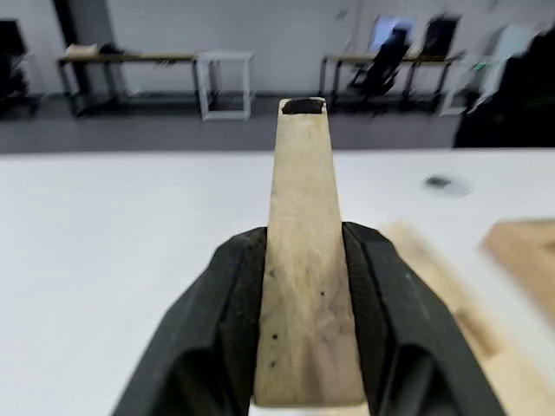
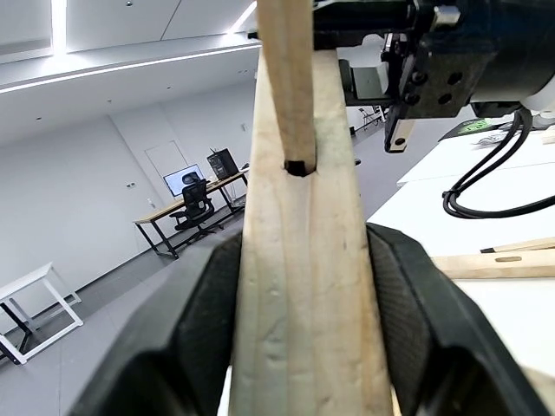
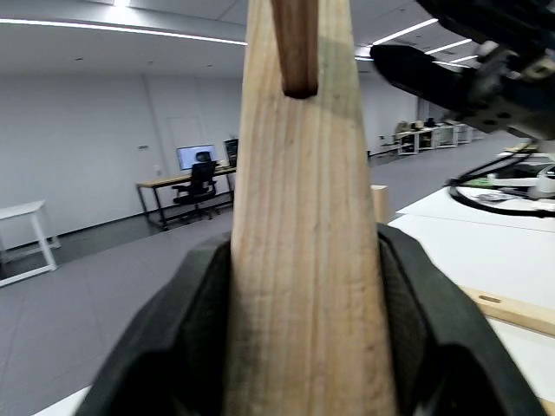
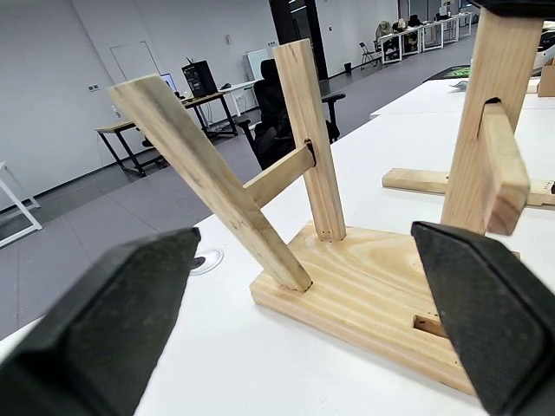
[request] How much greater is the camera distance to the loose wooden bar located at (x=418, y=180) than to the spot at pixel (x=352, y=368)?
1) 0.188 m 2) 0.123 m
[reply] 1) 0.188 m
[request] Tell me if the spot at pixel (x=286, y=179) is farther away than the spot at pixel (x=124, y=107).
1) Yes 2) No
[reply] 1) Yes
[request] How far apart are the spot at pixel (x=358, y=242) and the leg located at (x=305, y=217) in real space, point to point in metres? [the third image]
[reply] 0.017 m
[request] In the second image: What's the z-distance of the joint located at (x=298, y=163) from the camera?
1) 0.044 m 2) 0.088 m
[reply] 2) 0.088 m
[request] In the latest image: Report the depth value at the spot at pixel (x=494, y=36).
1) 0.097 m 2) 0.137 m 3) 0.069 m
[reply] 2) 0.137 m
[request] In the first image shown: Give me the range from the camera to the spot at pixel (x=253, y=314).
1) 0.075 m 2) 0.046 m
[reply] 1) 0.075 m
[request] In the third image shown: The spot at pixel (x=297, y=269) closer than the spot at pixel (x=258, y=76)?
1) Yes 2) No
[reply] 1) Yes
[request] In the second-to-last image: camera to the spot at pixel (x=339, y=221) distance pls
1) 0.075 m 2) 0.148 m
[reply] 1) 0.075 m
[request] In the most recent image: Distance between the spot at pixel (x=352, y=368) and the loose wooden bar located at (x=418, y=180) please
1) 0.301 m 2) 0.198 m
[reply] 1) 0.301 m
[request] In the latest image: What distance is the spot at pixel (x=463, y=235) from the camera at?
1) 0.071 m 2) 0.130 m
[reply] 1) 0.071 m
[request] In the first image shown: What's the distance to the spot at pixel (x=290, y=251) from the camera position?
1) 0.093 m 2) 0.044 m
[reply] 1) 0.093 m
